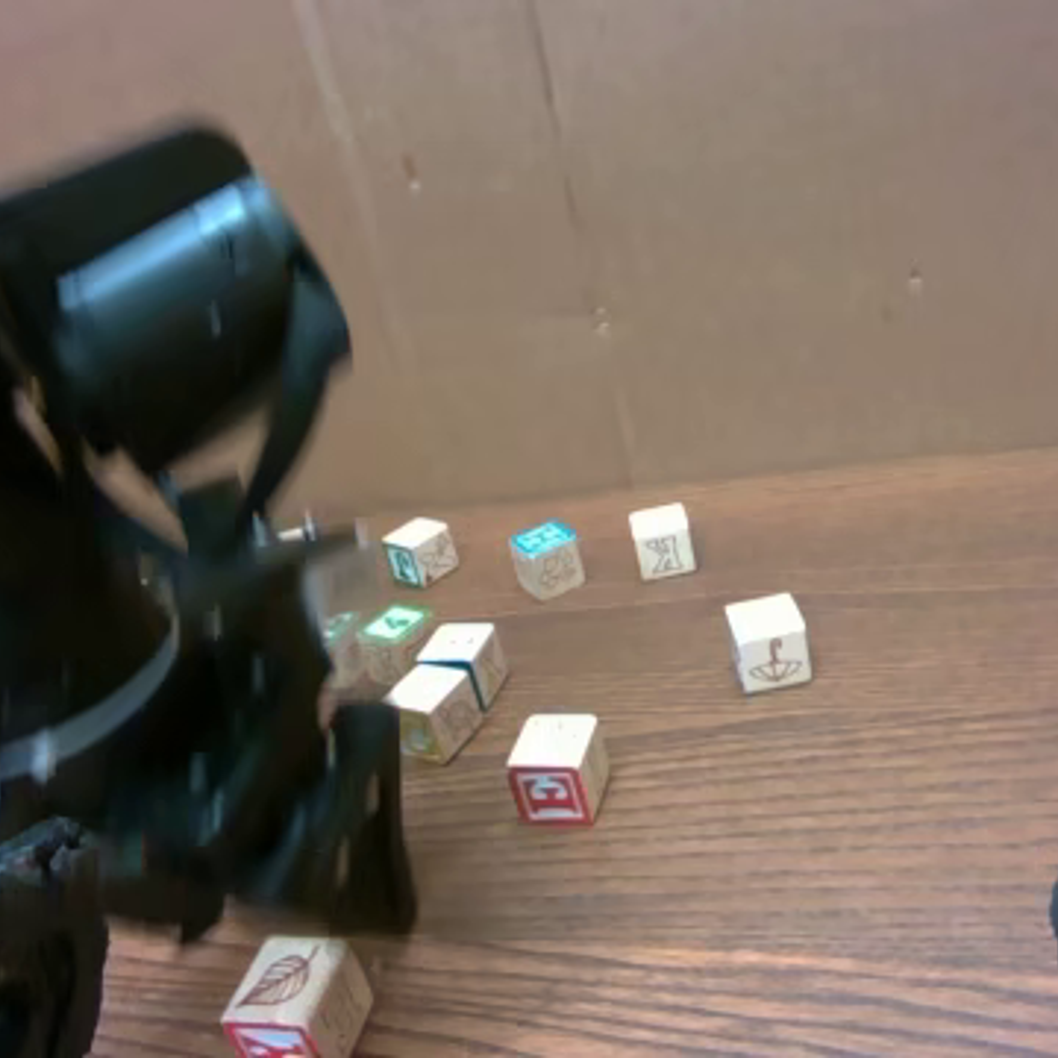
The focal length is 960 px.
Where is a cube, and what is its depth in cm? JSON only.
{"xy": [295, 1015], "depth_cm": 27.8}
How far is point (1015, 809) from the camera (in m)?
0.332
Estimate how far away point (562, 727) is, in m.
0.378
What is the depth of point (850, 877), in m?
0.320
